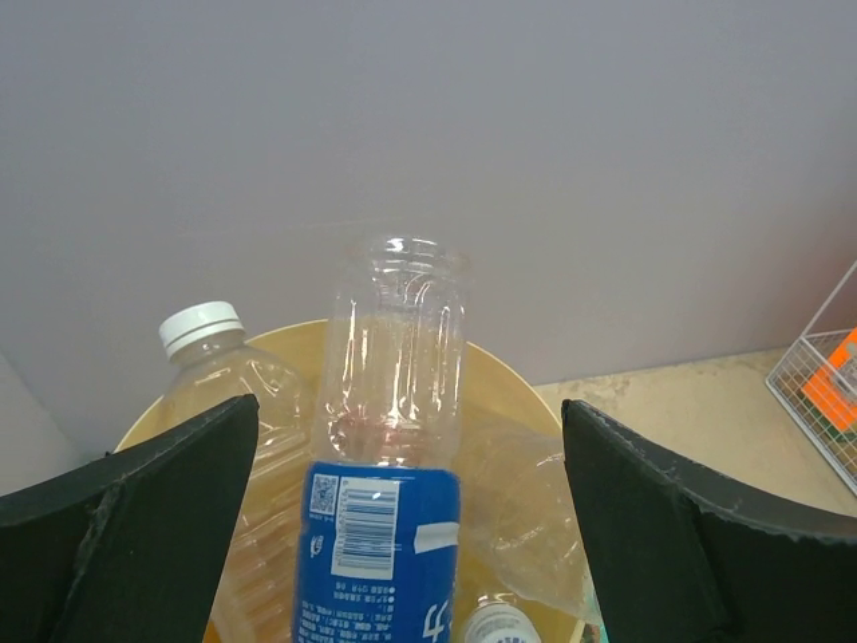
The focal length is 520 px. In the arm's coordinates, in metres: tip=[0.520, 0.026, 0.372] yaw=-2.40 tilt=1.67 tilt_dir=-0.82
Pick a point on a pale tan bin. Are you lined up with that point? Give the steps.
Pale tan bin: pixel (496, 389)
Spot straight below the gripper: (407, 508)
Offset right in the image: about 0.053 m
Offset up in the image: about 0.125 m
Image right, in the arm's axes = (cos(yaw), sin(yaw)) = (cos(-2.40), sin(-2.40)) = (-0.737, -0.675)
Image up, in the arm's axes = (-sin(yaw), cos(yaw)) = (0.675, -0.737)
Move = offset right * image right + offset up * image up = 0.053 * (-0.737, -0.675) + 0.125 * (0.675, -0.737) = (0.045, -0.128) m
Target = tip + move = (0.520, 0.026) + (0.045, -0.128) = (0.565, -0.102) m
Length of the move = sqrt(0.045^2 + (-0.128)^2) = 0.136 m
Lined up (within 0.02 m)? 0.136 >= 0.02, so no
